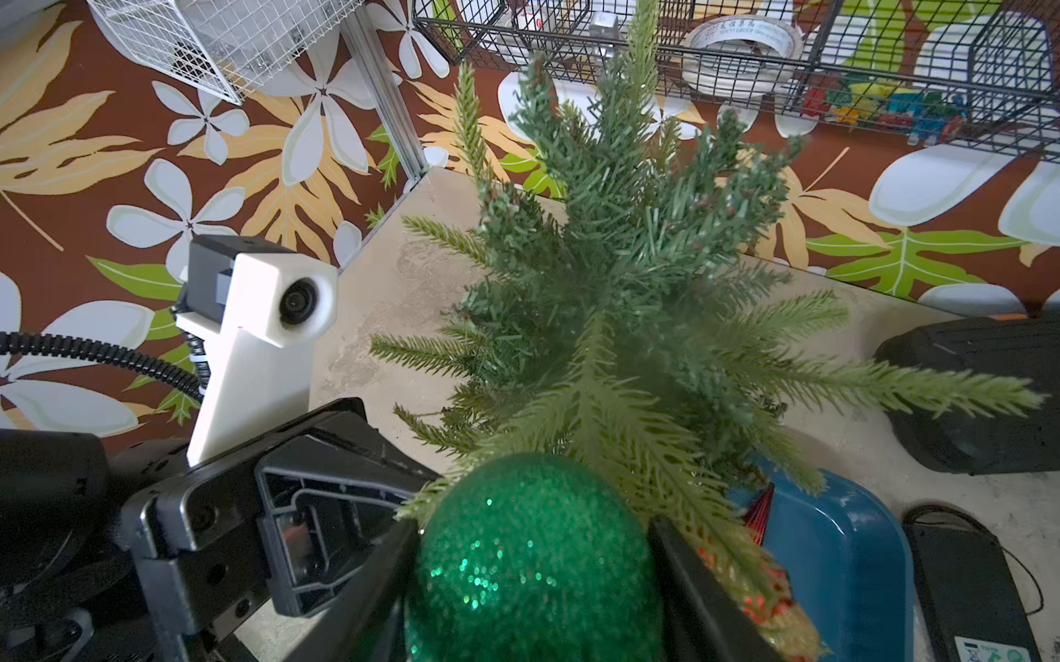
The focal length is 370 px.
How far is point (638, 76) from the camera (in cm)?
18.9
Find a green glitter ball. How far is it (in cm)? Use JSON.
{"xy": [533, 578], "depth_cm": 6.8}
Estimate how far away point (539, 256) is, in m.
0.143
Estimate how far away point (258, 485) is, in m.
0.142
